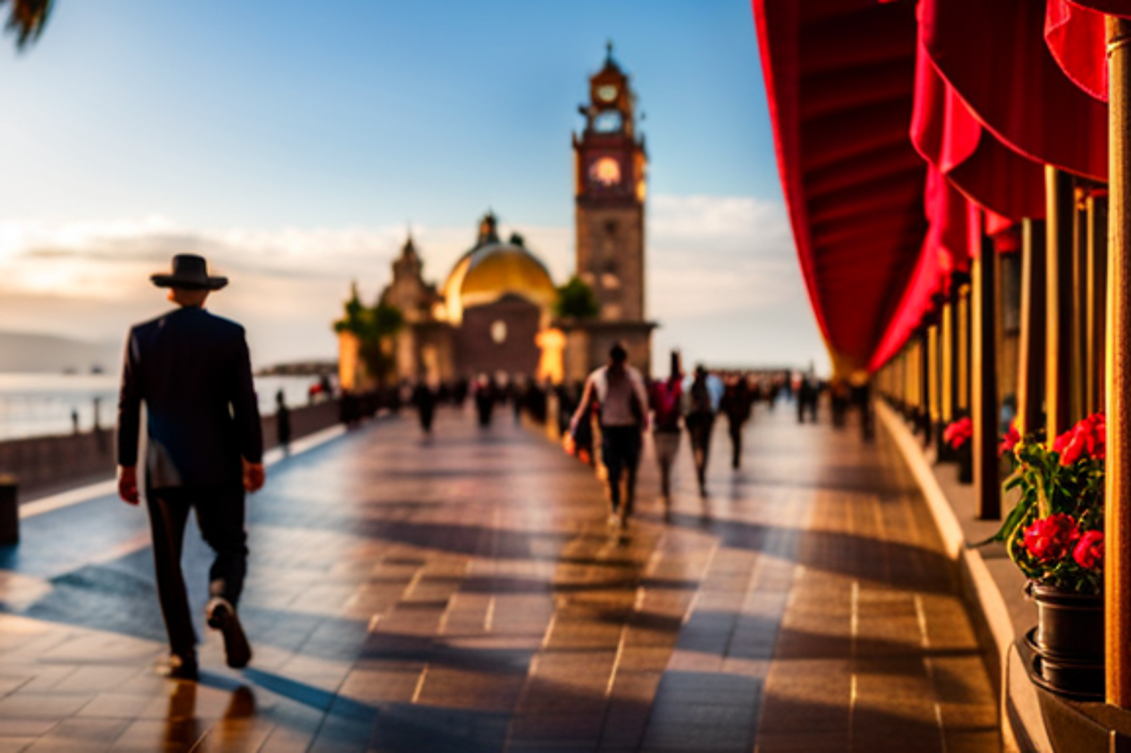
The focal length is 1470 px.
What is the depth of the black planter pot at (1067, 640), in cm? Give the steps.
Opposite edges: (1067, 592), (1067, 694)
Actual size: about 26.6 cm
Size in the image = 694 - 592 = 102 px
Depth = focal length * actual size / size in the image = 1470 * 26.6 / 102 = 383.4 cm
